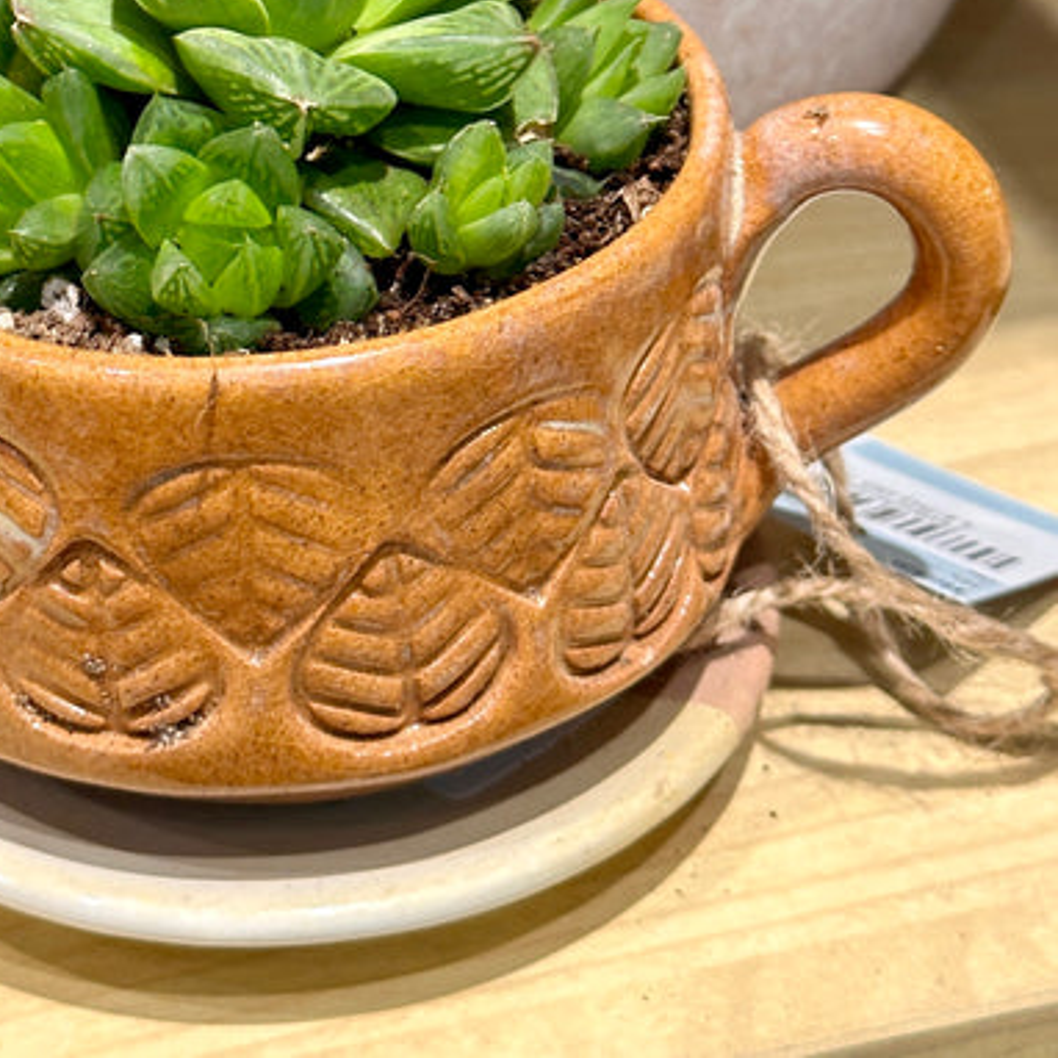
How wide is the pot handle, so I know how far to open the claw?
0.034 m
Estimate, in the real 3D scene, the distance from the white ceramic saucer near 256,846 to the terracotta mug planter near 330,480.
0.057 m
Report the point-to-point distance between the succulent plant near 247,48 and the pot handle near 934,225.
0.091 m
